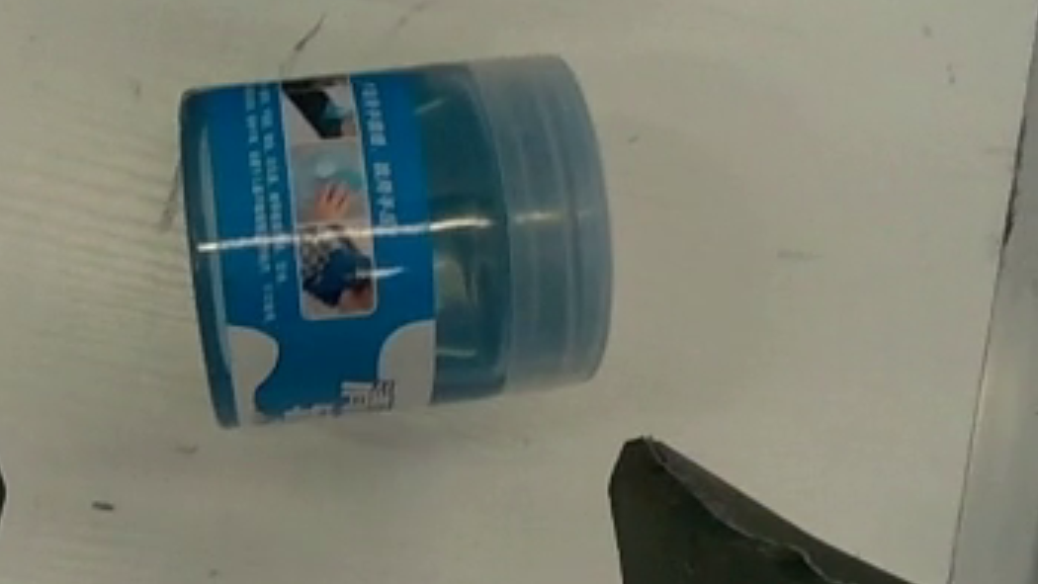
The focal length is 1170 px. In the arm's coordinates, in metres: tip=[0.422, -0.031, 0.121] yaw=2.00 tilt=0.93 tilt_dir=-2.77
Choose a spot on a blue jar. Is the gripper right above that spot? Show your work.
Blue jar: at (398, 238)
Where the gripper would land: (290, 434)
Offset right in the image ≈ 0.016 m
Offset up in the image ≈ 0.035 m
Image right, in the arm's axes = (cos(yaw), sin(yaw)) = (cos(2.00), sin(2.00)) = (-0.416, 0.909)
Image up, in the arm's axes = (-sin(yaw), cos(yaw)) = (-0.909, -0.416)
Move = offset right × image right + offset up × image up = 0.016 × (-0.416, 0.909) + 0.035 × (-0.909, -0.416) = (-0.038, 0.000) m
Goal = tip + move = (0.422, -0.031) + (-0.038, 0.000) = (0.384, -0.031) m
Length of the move = √((-0.038)² + 0.000²) = 0.038 m
Lined up (within 0.02 m)? 0.038 ≥ 0.02, so no
